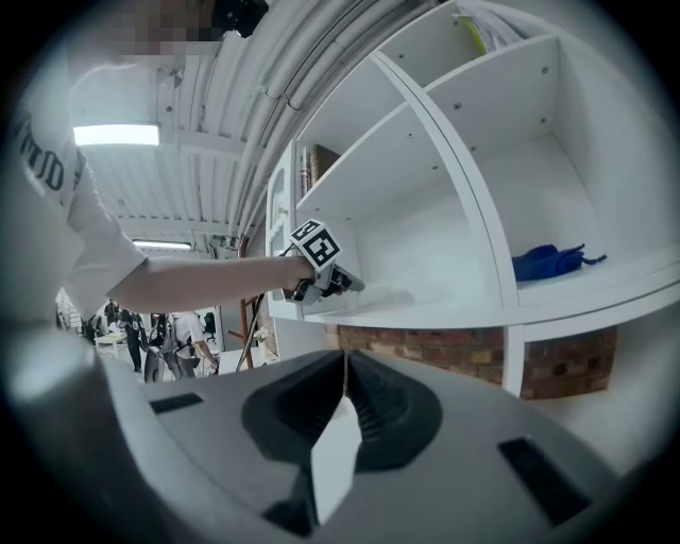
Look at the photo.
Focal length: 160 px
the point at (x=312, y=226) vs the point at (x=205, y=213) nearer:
point at (x=312, y=226)
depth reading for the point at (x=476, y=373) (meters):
0.327
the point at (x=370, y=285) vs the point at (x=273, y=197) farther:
point at (x=273, y=197)
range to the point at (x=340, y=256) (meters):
0.534
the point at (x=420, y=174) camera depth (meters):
0.345
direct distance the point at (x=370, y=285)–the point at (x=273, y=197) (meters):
0.565
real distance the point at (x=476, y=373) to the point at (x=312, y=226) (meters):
0.568
